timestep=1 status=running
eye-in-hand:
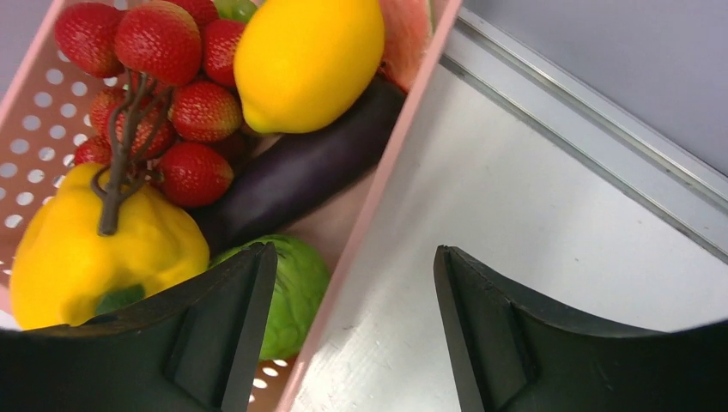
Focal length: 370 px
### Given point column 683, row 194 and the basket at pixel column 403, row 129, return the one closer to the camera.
basket at pixel column 403, row 129

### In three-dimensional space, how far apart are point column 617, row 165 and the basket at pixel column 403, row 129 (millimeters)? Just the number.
165

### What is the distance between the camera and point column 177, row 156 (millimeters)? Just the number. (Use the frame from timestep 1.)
194

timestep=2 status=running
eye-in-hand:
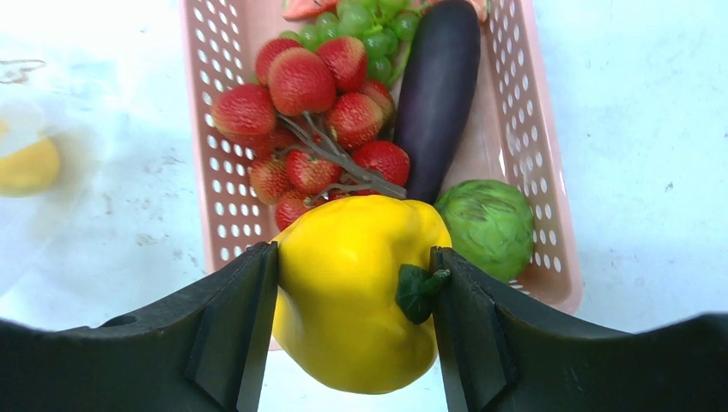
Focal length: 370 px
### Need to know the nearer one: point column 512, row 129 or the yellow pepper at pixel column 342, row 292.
yellow pepper at pixel column 342, row 292

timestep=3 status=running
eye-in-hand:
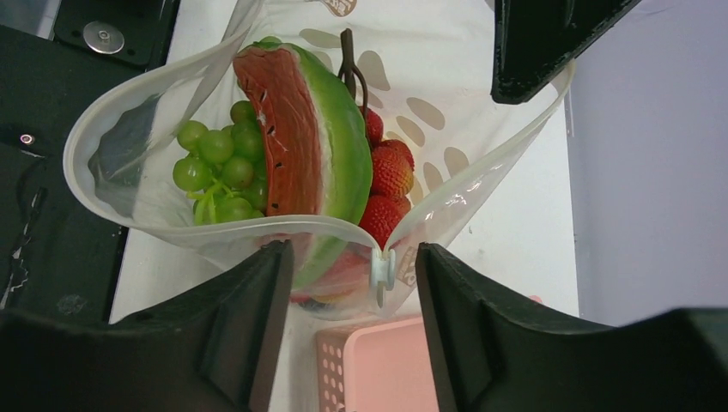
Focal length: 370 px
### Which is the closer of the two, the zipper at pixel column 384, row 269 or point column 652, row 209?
zipper at pixel column 384, row 269

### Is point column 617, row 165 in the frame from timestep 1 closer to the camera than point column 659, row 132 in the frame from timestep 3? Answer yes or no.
Yes

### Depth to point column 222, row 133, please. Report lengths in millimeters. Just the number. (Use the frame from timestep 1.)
208

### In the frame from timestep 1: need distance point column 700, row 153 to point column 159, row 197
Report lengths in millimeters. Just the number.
346

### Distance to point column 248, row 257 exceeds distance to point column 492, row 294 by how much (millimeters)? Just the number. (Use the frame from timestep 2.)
30

